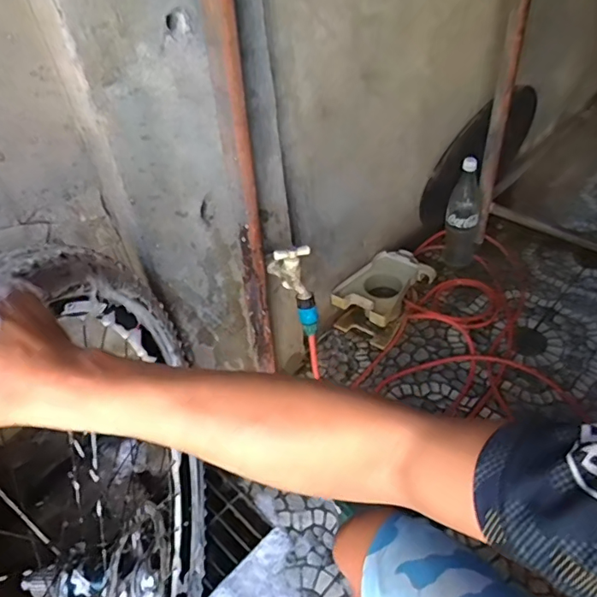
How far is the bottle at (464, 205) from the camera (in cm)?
134.9
